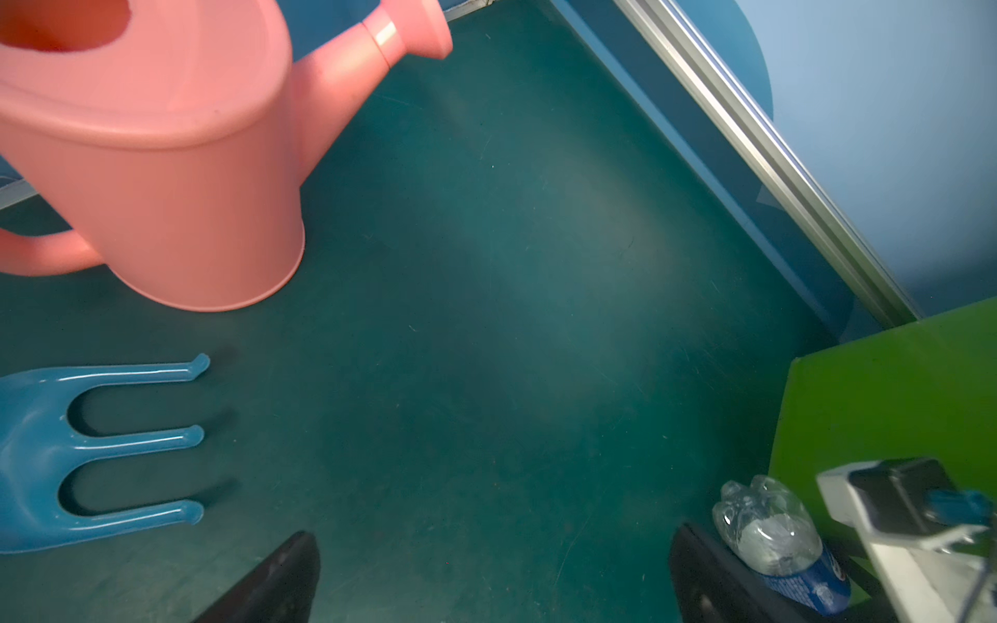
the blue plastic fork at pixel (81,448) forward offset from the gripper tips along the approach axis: 5.9 centimeters
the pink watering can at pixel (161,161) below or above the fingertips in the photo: above
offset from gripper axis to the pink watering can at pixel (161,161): left 9.7 centimeters; up 8.5 centimeters
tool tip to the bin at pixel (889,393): 42.9 centimeters
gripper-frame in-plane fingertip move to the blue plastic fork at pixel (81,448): left 18.2 centimeters; down 2.3 centimeters
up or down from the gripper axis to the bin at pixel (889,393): down
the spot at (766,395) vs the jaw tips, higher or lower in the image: higher
